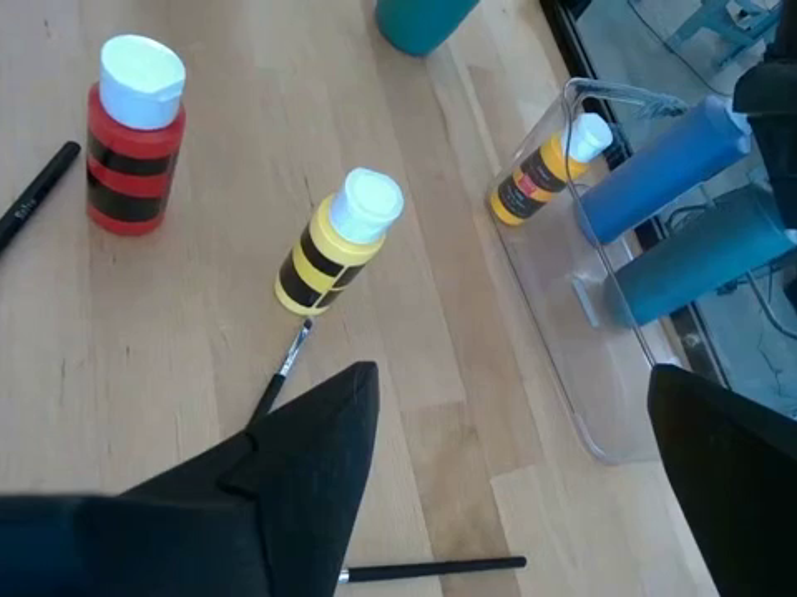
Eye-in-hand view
### Where does the yellow bottle @ column 336, row 241 sit laterally compared with the fingertips? Reply in plain English.
Roughly 2.7 inches left for the yellow bottle @ column 336, row 241.

### What's the straight-line gap from fingertip to the paintbrush @ column 283, row 368? Reply in plain English.
The gap is 7.7 inches.

### how far till the fingertips are even with the yellow bottle @ column 336, row 241
Reply in plain English.
5.4 inches in the pointing direction.

